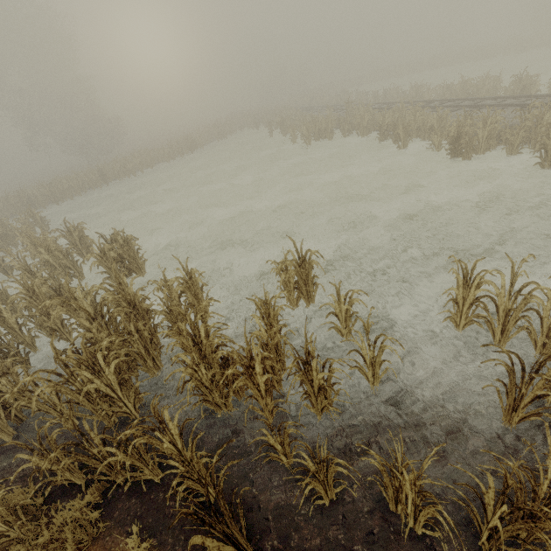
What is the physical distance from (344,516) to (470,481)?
5.19 ft

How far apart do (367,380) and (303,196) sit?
10142 mm

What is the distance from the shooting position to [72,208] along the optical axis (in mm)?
22120

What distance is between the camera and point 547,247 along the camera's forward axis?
21.2 feet

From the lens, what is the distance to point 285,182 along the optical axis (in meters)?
15.5

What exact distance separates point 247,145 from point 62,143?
101 feet

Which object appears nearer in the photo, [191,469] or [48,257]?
[191,469]

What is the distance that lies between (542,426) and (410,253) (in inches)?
183

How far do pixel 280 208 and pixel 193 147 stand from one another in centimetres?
2409

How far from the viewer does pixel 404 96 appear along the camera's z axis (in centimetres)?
2465

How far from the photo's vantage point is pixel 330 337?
18.8 feet

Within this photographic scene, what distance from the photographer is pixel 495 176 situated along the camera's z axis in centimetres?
1027

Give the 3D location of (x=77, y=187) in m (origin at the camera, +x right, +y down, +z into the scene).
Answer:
(-17.49, -7.80, 24.72)

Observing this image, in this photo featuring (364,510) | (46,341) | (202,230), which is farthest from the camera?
(202,230)

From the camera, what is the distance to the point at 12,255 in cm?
1057

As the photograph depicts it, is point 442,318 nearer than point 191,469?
No

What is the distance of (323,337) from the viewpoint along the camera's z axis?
5.78m

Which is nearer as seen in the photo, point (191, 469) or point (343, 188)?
point (191, 469)

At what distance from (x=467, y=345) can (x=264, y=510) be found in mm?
4115

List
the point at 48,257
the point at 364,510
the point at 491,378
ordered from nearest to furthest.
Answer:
the point at 364,510 → the point at 491,378 → the point at 48,257

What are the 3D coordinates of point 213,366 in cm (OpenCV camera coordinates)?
(-93, 136, 424)
